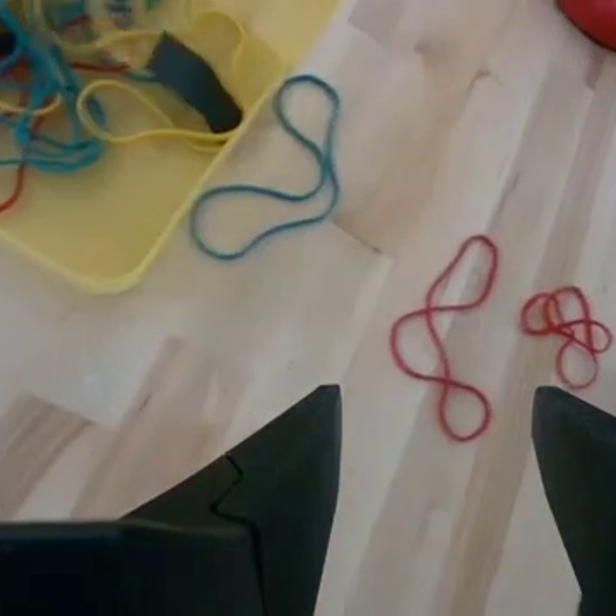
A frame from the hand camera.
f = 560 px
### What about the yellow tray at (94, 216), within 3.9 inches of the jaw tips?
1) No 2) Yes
1

